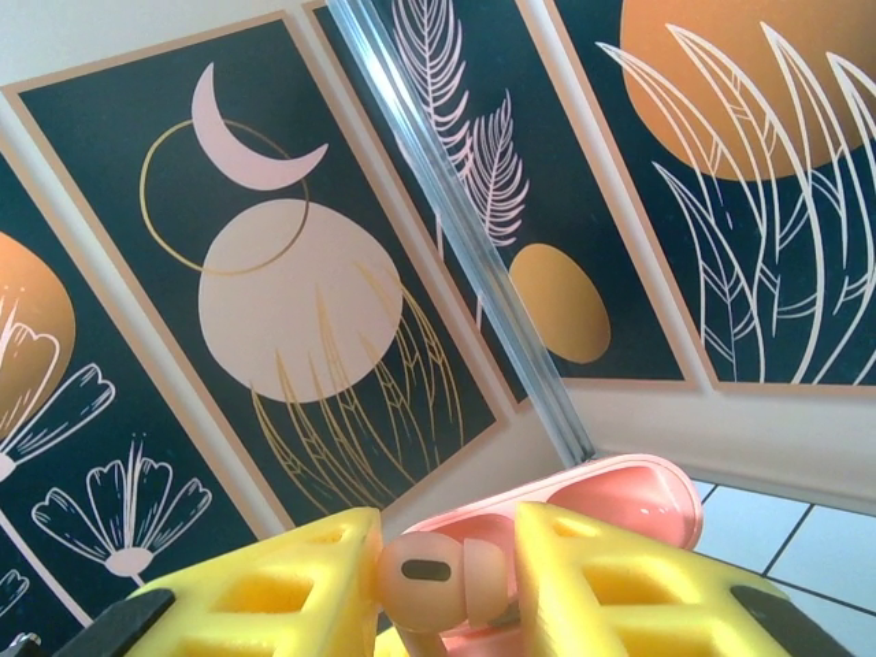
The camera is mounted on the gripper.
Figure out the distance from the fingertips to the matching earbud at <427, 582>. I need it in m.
Approx. 0.009 metres.

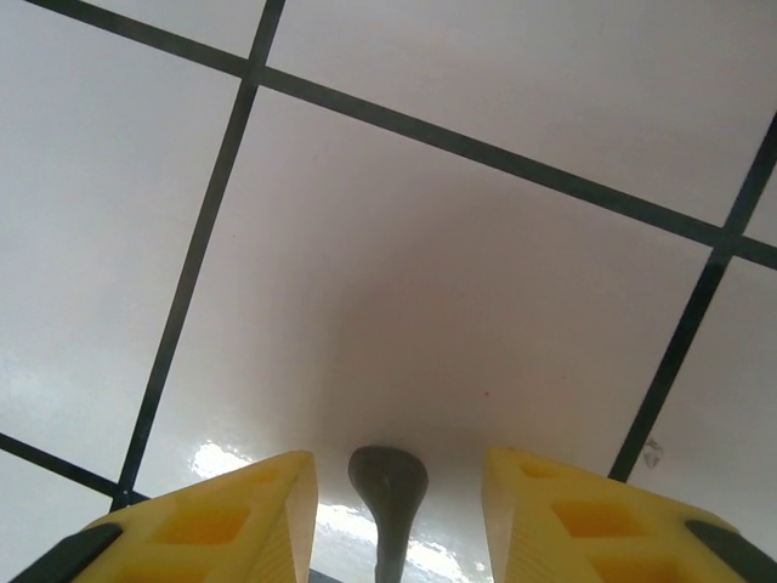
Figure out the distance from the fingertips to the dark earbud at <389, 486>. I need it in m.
Approx. 0.006 metres.

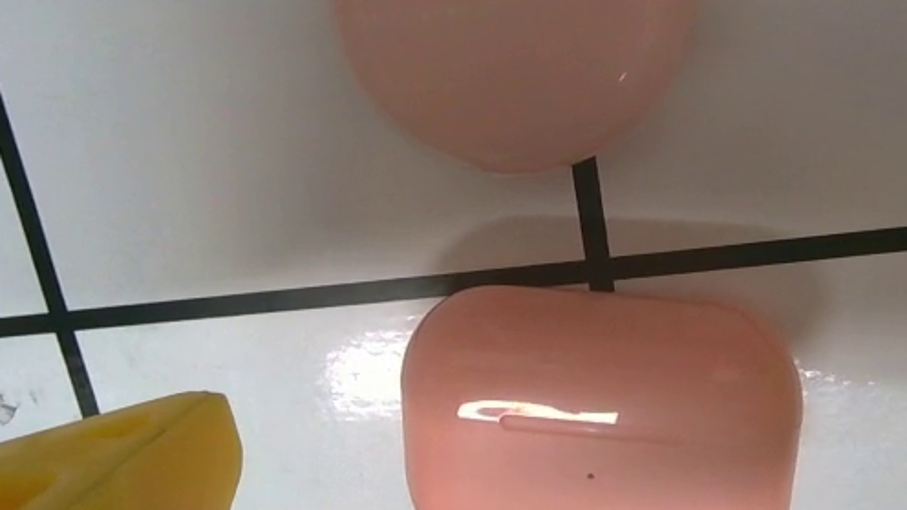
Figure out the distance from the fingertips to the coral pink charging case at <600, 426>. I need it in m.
Approx. 0.013 metres.

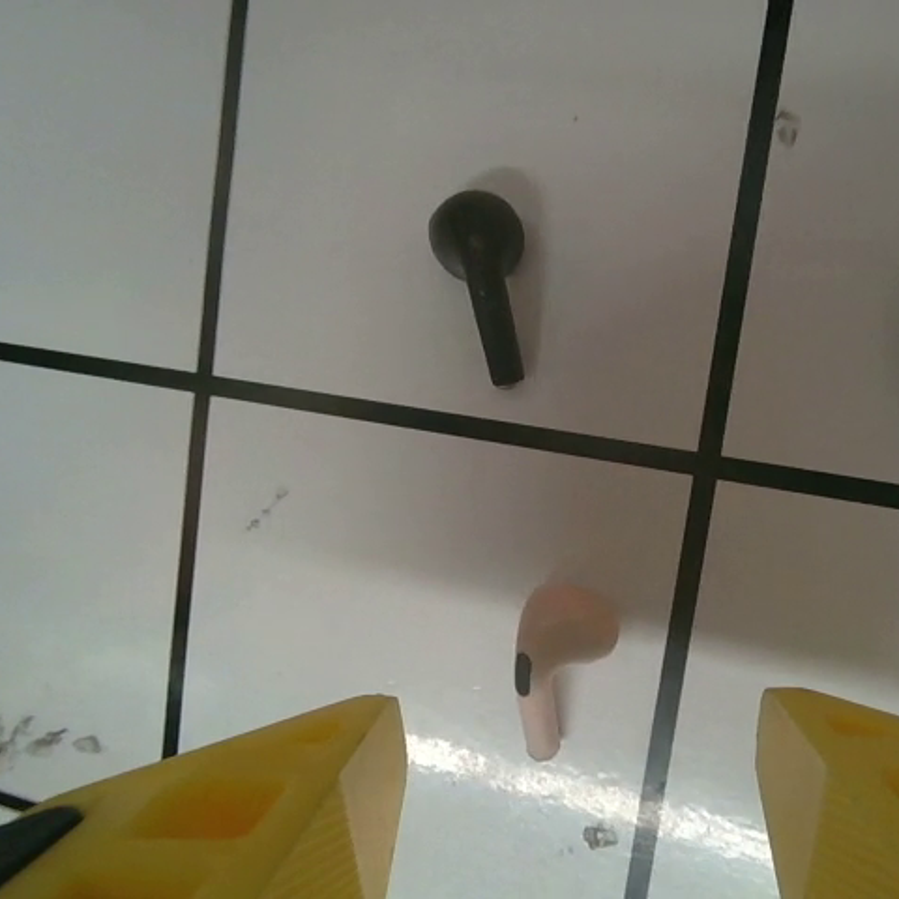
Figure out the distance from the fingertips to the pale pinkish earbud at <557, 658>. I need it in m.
Approx. 0.030 metres.

